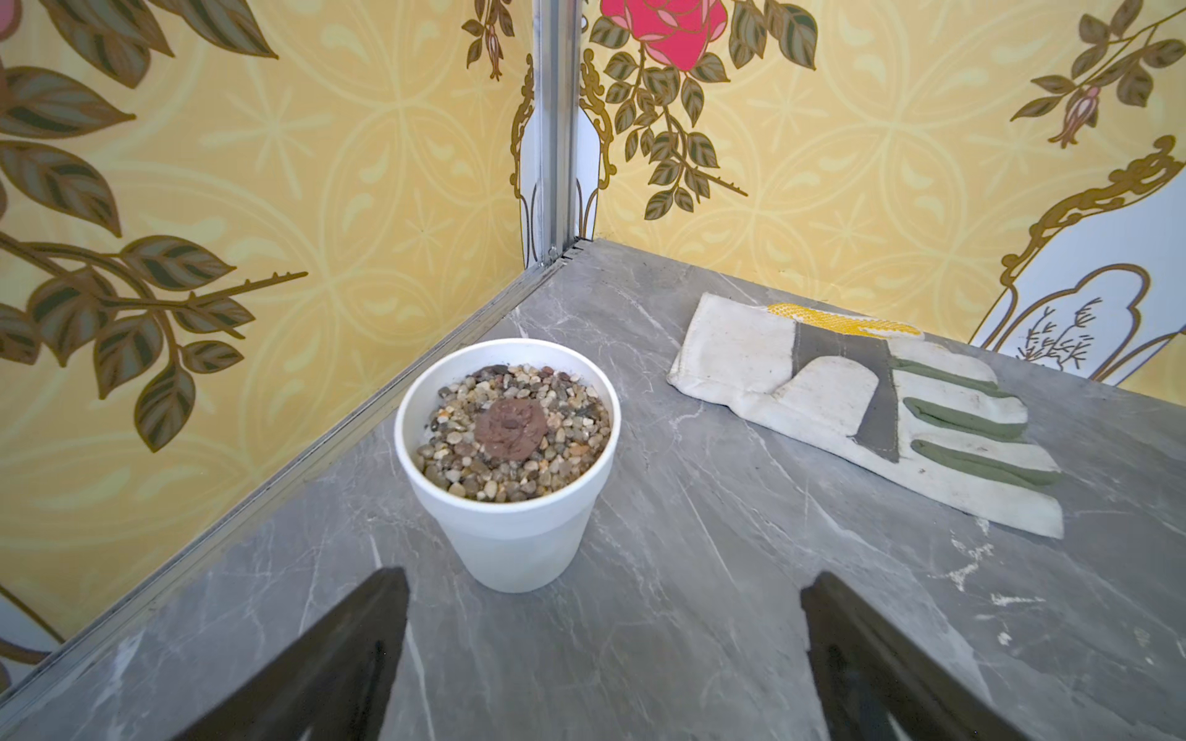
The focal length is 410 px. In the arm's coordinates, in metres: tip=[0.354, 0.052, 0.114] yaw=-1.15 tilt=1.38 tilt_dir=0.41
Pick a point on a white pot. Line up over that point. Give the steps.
White pot: at (516, 541)
Spot straight below the gripper: (576, 737)
Gap right in the picture ≈ -0.028 m
Gap up in the picture ≈ 0.041 m
Picture right, in the arm's axes = (cos(yaw), sin(yaw)) = (cos(-1.15), sin(-1.15)) = (0.408, -0.913)
Picture up, in the arm's axes = (-sin(yaw), cos(yaw)) = (0.913, 0.408)
Move = gap right × picture right + gap up × picture up = -0.028 × (0.408, -0.913) + 0.041 × (0.913, 0.408) = (0.026, 0.042) m
Goal = tip + move = (0.354, 0.052) + (0.026, 0.042) = (0.380, 0.094) m
Distance to move = √(0.026² + 0.042²) = 0.049 m
Lined up to begin with (within 0.02 m)? 0.049 ≥ 0.02, so no
